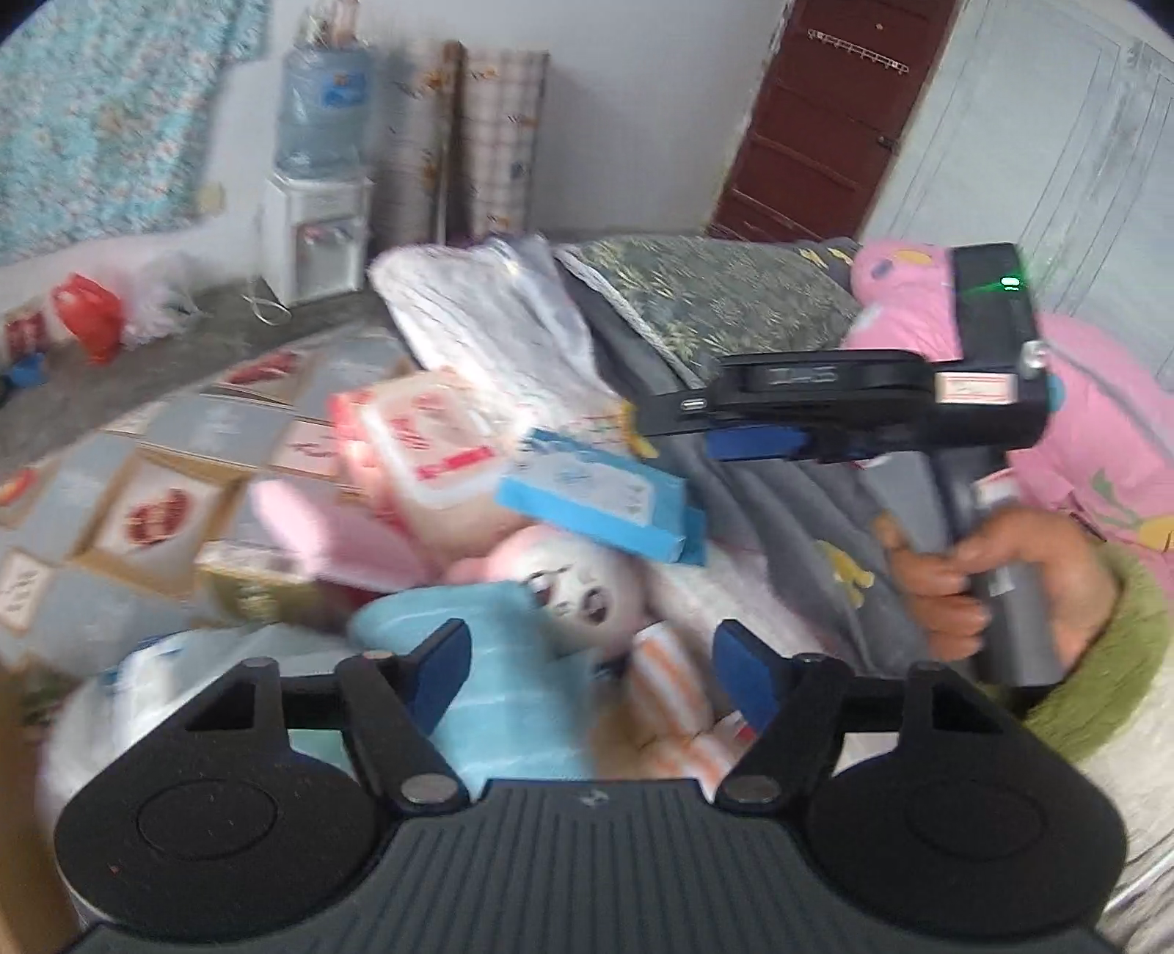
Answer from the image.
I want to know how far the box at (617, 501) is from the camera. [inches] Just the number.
12.5
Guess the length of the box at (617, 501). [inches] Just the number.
4.4
